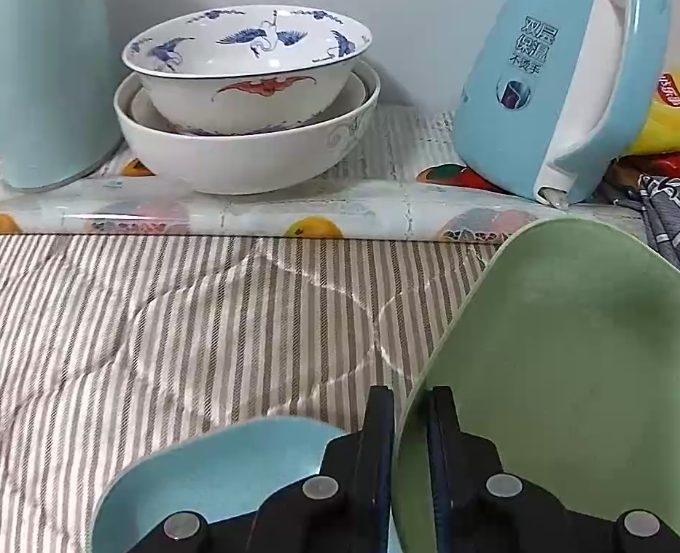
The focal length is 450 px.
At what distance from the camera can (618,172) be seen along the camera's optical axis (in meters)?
0.363

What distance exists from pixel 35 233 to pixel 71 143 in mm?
76

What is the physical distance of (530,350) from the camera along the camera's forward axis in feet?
0.473

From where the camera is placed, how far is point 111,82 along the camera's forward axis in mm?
318

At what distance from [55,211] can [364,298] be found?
0.234 meters

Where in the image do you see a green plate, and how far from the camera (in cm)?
(589, 384), 14.0 cm

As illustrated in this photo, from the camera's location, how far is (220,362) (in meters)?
0.244

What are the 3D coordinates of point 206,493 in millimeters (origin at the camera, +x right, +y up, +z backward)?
(-66, -100, -187)

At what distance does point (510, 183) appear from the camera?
336 millimetres

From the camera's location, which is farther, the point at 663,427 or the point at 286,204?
the point at 286,204

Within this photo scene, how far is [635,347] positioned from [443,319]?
0.137 meters

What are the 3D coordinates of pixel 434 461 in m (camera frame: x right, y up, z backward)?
(0.019, -0.039, -0.088)

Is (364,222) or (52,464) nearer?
(52,464)

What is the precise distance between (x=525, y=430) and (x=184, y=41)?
0.367 meters

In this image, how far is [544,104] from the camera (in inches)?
11.14

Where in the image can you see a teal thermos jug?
(36, 48)

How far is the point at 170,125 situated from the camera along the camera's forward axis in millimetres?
275

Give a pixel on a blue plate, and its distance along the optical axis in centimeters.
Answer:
(240, 495), 19.0 centimeters

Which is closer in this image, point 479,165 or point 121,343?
point 121,343

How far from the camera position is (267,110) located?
0.834 ft
